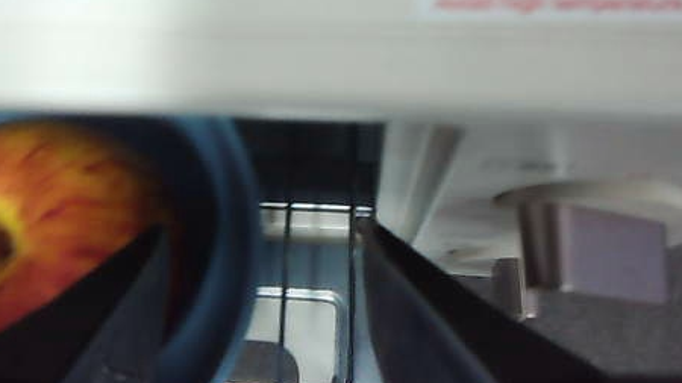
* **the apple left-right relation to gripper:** left
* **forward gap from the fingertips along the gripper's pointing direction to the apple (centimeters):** 2.2
